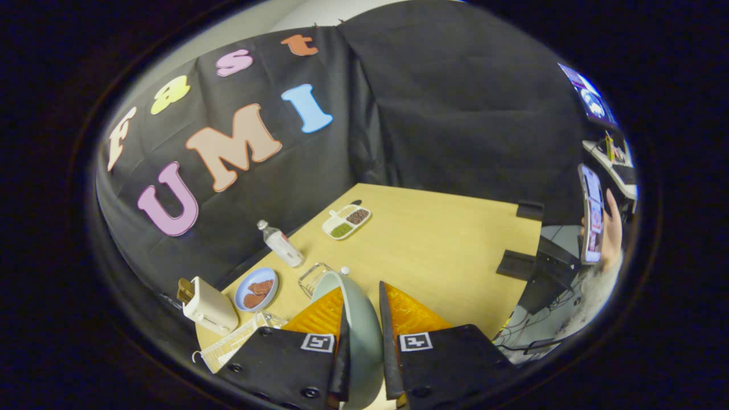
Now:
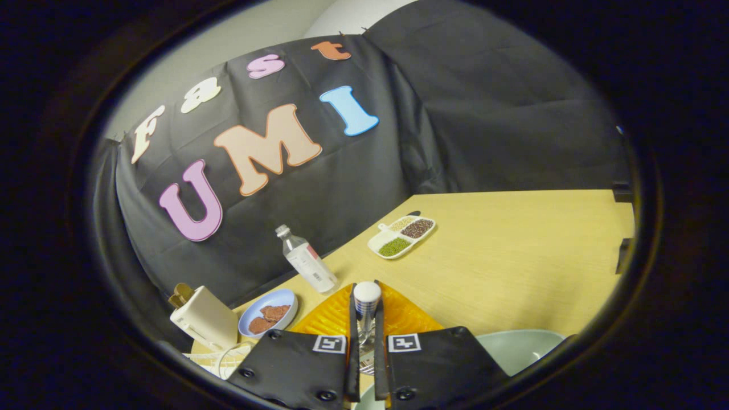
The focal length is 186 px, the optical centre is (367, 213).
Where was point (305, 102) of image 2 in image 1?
[268, 101]
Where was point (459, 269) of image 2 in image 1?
[383, 247]
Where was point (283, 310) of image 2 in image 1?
[268, 284]
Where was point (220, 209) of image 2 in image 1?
[195, 206]
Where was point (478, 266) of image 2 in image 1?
[395, 246]
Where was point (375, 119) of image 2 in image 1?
[329, 118]
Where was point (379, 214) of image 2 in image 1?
[329, 200]
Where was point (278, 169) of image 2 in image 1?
[245, 166]
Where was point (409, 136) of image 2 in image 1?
[358, 131]
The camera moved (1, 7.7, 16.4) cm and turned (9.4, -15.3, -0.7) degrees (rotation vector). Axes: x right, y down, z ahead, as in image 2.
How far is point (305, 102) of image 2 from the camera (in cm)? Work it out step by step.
Same point in image 1: (268, 101)
Lens distortion: too large to triangulate
Estimated depth ≈ 66.7 cm
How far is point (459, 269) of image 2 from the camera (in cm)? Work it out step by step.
Same point in image 1: (383, 247)
Lens distortion: too large to triangulate
Estimated depth ≈ 27.8 cm
